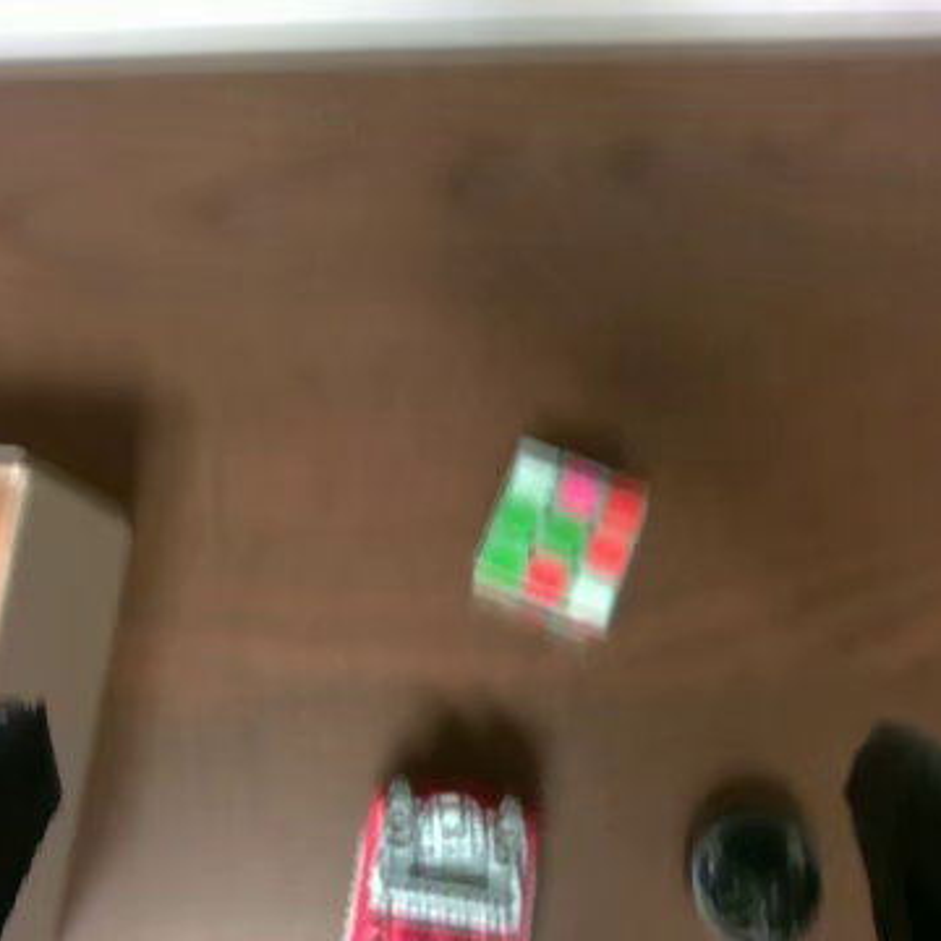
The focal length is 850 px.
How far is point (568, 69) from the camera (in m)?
0.47
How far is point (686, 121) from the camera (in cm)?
45.6
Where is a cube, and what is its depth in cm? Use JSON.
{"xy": [560, 534], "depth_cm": 33.6}
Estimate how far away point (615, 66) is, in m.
0.47
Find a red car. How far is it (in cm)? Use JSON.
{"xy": [453, 863], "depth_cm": 30.2}
